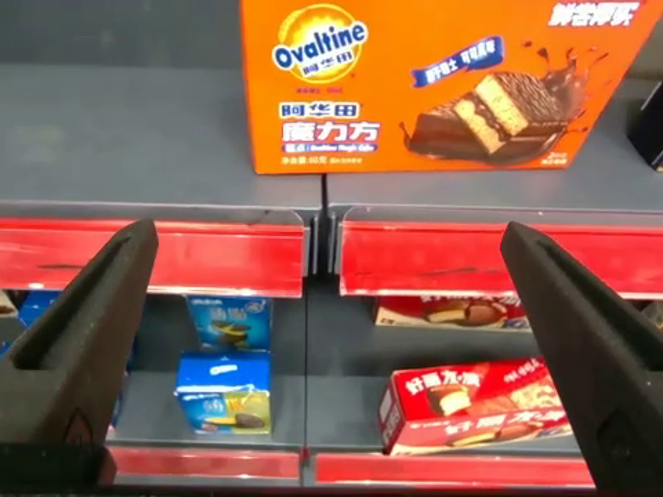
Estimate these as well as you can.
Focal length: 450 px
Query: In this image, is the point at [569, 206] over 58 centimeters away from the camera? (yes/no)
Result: no
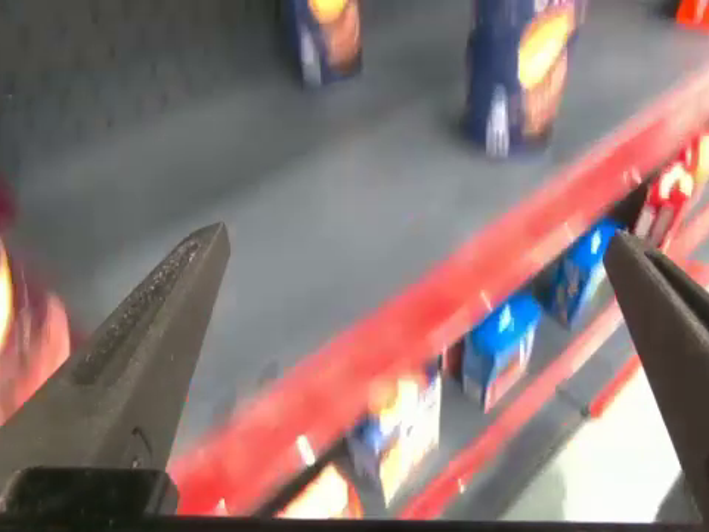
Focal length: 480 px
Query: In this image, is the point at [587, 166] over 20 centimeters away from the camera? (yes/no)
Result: yes
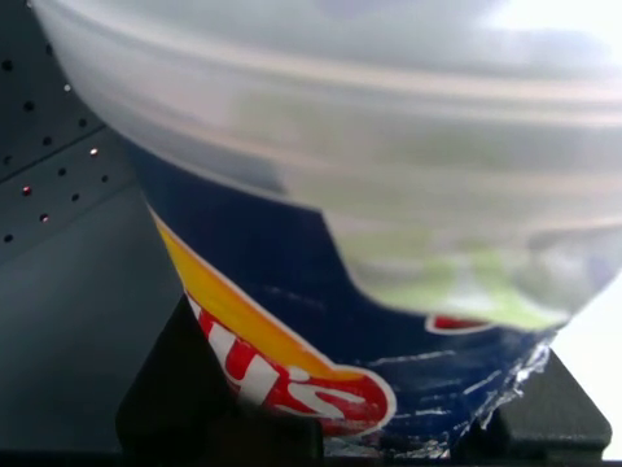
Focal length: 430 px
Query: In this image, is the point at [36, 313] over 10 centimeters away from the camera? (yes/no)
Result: yes
